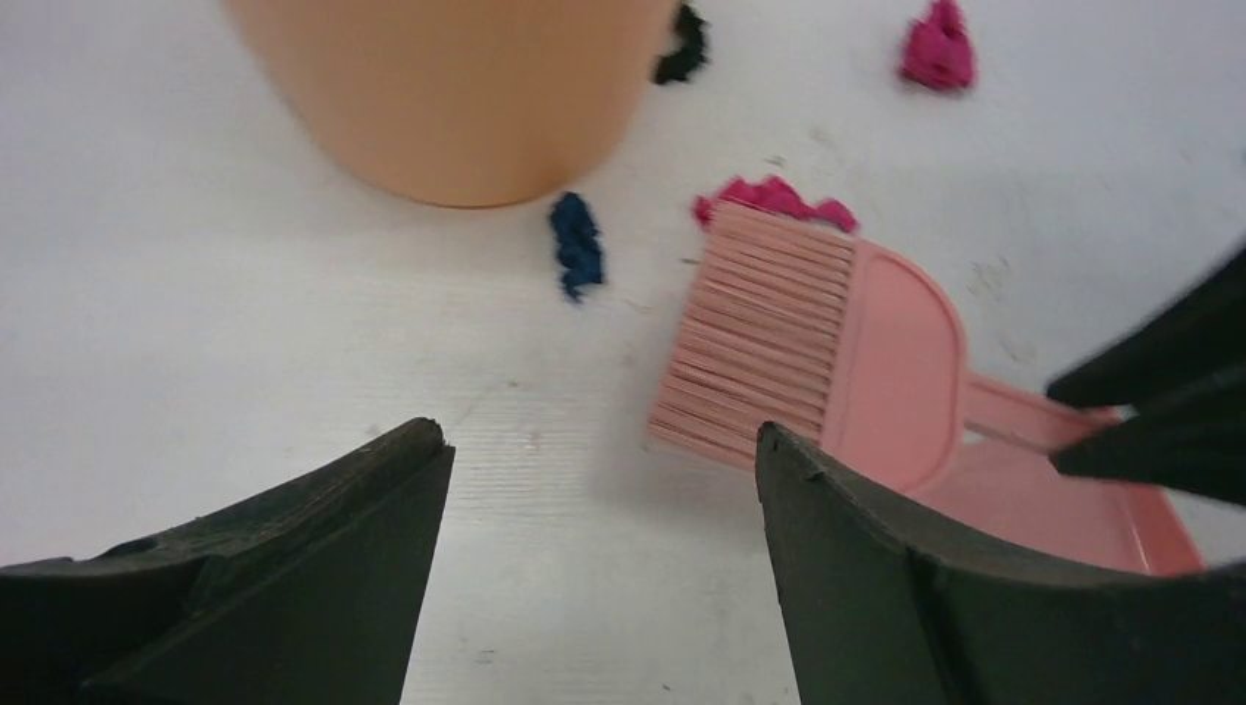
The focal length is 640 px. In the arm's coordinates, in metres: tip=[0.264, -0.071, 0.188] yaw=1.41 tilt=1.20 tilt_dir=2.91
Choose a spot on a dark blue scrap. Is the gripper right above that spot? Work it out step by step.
Dark blue scrap: at (573, 223)
Going straight down, the gripper lands at: (551, 501)
Offset right in the image: about 0.006 m
Offset up in the image: about 0.147 m
Image right, in the arm's axes = (cos(yaw), sin(yaw)) = (cos(1.41), sin(1.41)) = (0.160, 0.987)
Image up, in the arm's axes = (-sin(yaw), cos(yaw)) = (-0.987, 0.160)
Move = offset right * image right + offset up * image up = 0.006 * (0.160, 0.987) + 0.147 * (-0.987, 0.160) = (-0.144, 0.029) m
Target = tip + move = (0.264, -0.071) + (-0.144, 0.029) = (0.120, -0.042) m
Distance to move = sqrt((-0.144)^2 + 0.029^2) = 0.147 m
Lined up (within 0.02 m)? 0.147 >= 0.02, so no
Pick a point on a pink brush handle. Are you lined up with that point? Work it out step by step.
Pink brush handle: at (1014, 417)
Going straight down, the gripper lands at: (551, 501)
Offset right in the image: about 0.170 m
Offset up in the image: about 0.025 m
Image right, in the arm's axes = (cos(yaw), sin(yaw)) = (cos(1.41), sin(1.41)) = (0.160, 0.987)
Image up, in the arm's axes = (-sin(yaw), cos(yaw)) = (-0.987, 0.160)
Move = offset right * image right + offset up * image up = 0.170 * (0.160, 0.987) + 0.025 * (-0.987, 0.160) = (0.003, 0.172) m
Target = tip + move = (0.264, -0.071) + (0.003, 0.172) = (0.267, 0.101) m
Distance to move = sqrt(0.003^2 + 0.172^2) = 0.172 m
Lined up (within 0.02 m)? 0.172 >= 0.02, so no
